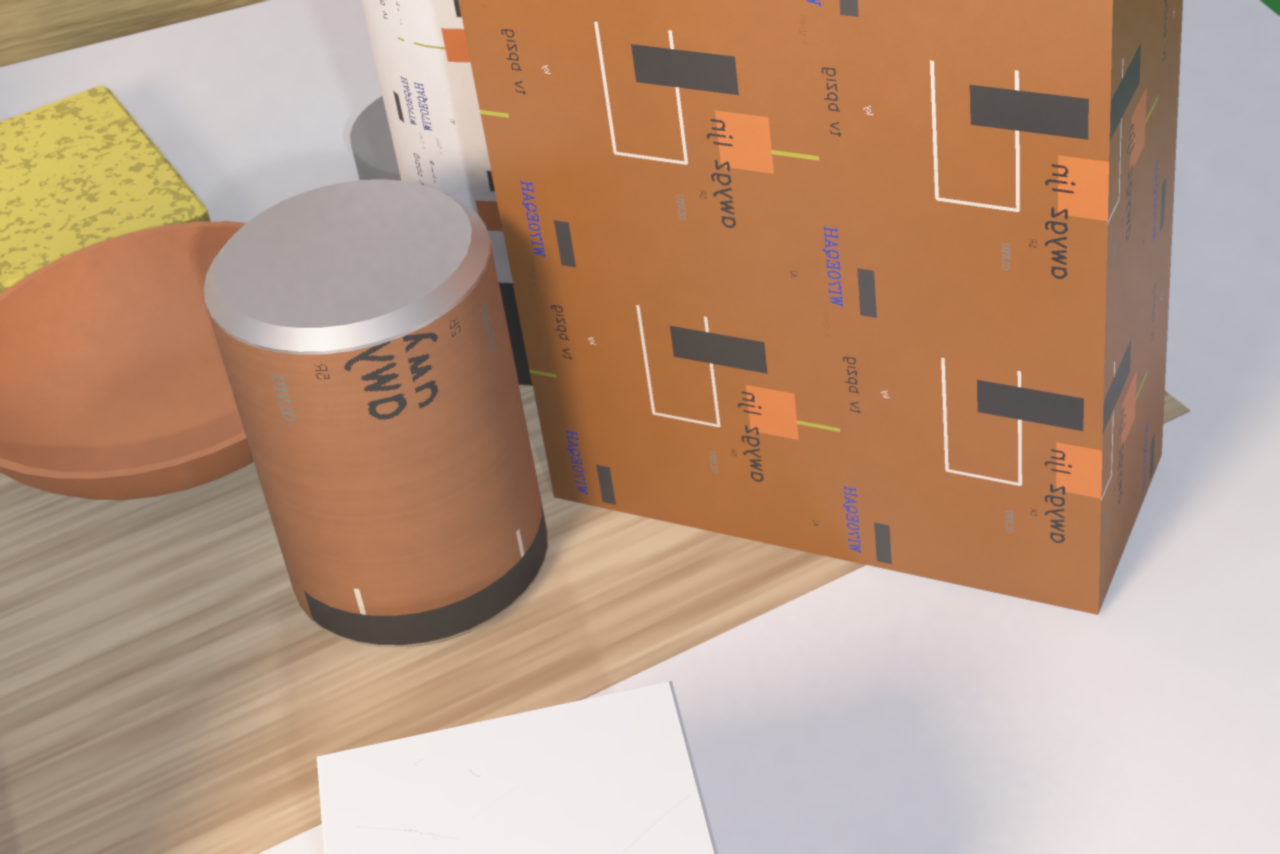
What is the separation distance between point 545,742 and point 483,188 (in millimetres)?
237

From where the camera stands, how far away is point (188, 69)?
86.0 cm

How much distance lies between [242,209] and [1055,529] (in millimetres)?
354

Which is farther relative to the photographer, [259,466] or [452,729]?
[259,466]

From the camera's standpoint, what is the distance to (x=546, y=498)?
62.4cm

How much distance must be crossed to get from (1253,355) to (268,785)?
1.038 feet

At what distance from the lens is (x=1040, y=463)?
1.754 ft

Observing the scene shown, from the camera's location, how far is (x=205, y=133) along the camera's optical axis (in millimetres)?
817

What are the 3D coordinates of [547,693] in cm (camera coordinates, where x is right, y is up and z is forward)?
(-2.5, -7.1, 56.2)

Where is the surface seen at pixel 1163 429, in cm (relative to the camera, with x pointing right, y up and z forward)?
(15.3, -0.1, 61.6)

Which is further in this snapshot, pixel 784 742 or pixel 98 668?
pixel 98 668

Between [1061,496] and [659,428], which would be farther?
[659,428]

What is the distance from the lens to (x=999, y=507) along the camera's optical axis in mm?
550

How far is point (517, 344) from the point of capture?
65.8 cm

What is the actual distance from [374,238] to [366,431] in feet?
0.167

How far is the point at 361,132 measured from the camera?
76.6cm

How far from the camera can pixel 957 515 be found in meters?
0.558
